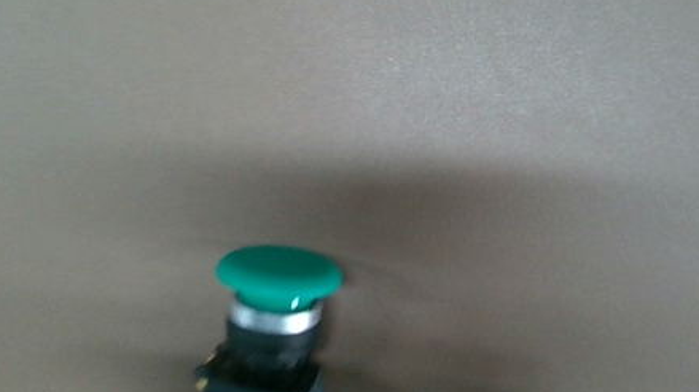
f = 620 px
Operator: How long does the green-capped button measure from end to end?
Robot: About 38 mm
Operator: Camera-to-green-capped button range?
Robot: About 188 mm
